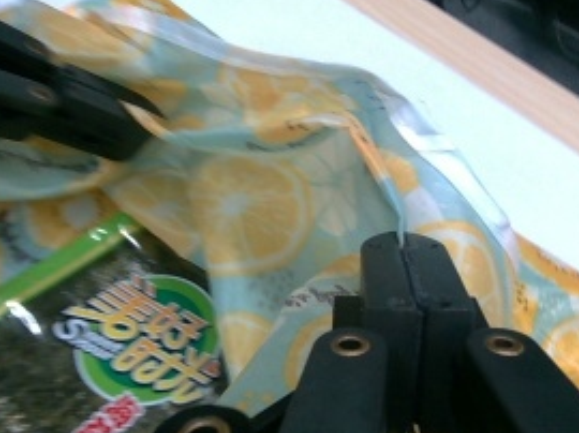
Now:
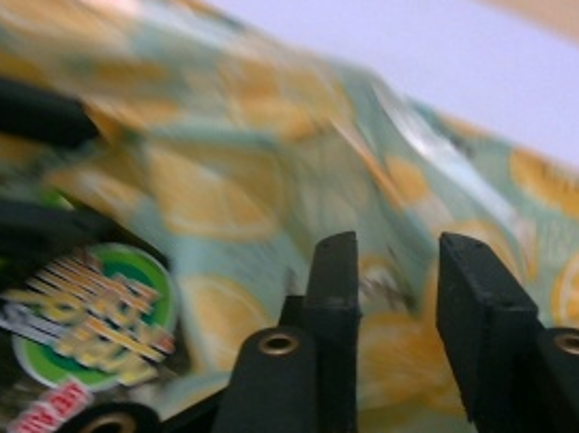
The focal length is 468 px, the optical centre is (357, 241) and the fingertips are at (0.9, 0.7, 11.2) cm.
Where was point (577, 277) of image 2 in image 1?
[564, 339]
